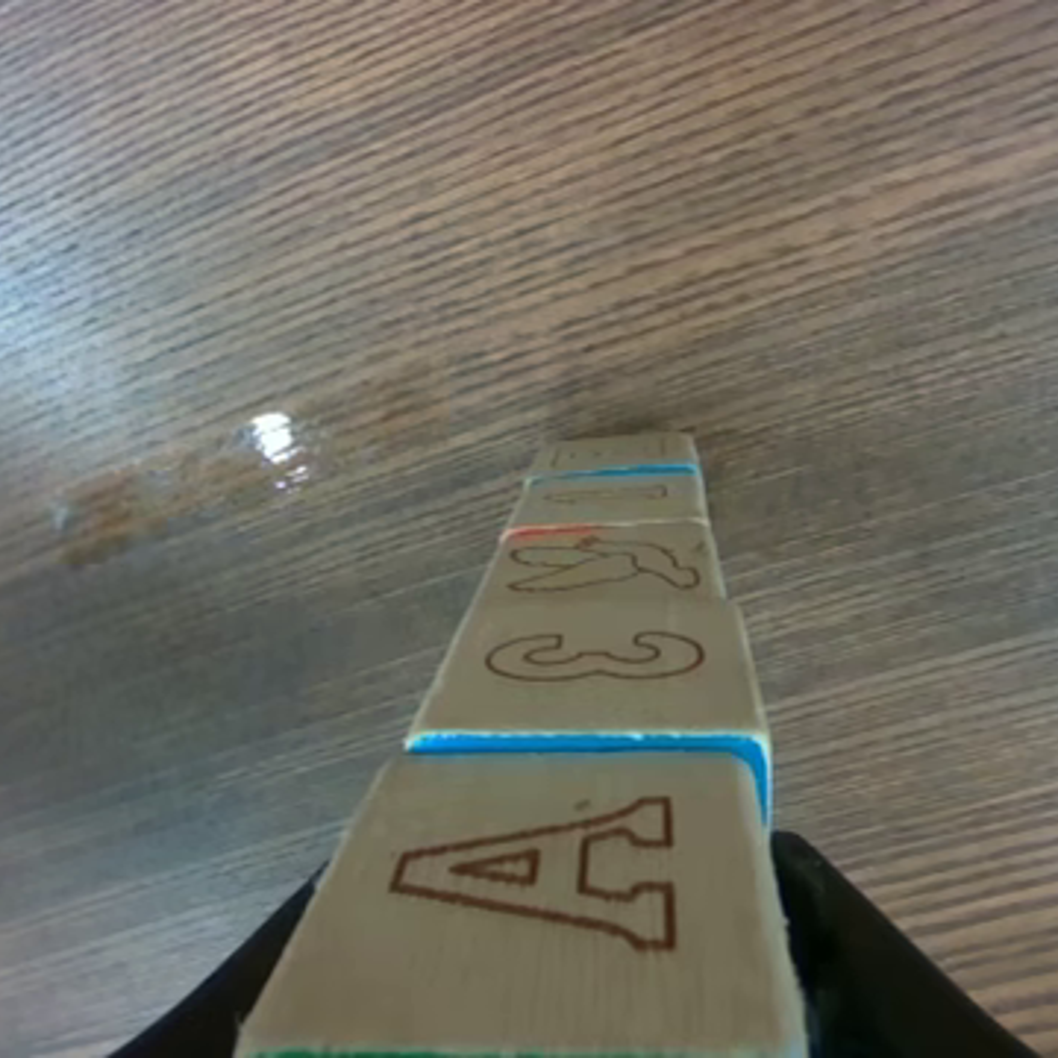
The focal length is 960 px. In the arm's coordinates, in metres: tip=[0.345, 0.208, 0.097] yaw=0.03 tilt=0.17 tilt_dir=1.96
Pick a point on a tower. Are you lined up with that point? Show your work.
Tower: at (592, 662)
Going straight down, the gripper lands at: (614, 556)
Gap right in the picture ~ 0.001 m
Gap up in the picture ~ 0.024 m (measured in the arm's xy plane; from this camera angle, the point appears below the landing spot)
Picture right, in the arm's axes = (cos(yaw), sin(yaw)) = (cos(0.03), sin(0.03)) = (1.000, 0.030)
Picture up, in the arm's axes = (-sin(yaw), cos(yaw)) = (-0.030, 1.000)
Move = gap right * picture right + gap up * picture up = 0.001 * (1.000, 0.030) + 0.024 * (-0.030, 1.000) = (0.000, 0.024) m
Target = tip + move = (0.345, 0.208) + (0.000, 0.024) = (0.345, 0.232) m
Distance to move = sqrt(0.000**2 + 0.024**2) = 0.024 m
Lined up (within 0.02 m)? 0.024 >= 0.02, so no
